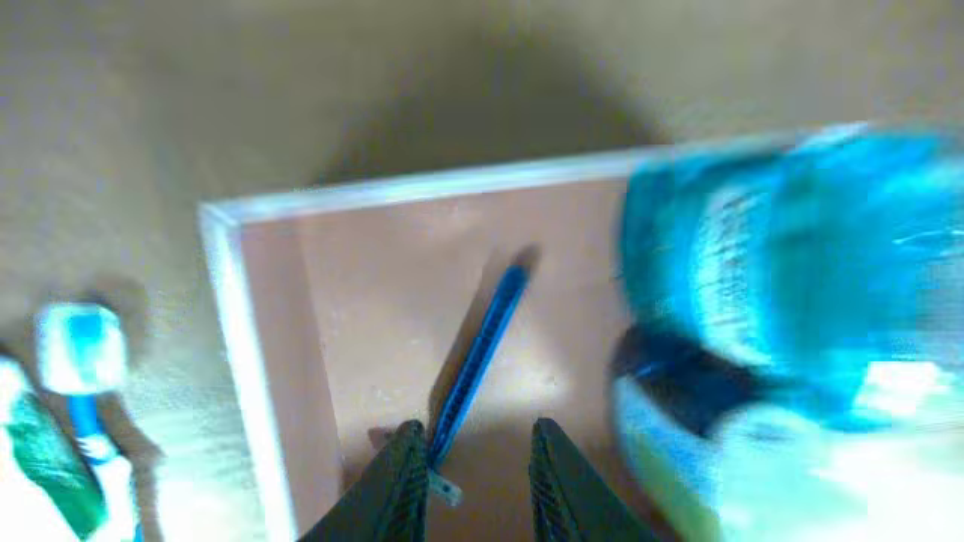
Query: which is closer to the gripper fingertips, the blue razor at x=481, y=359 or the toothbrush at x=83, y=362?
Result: blue razor
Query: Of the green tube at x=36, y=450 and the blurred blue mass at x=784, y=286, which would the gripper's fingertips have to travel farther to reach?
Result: green tube
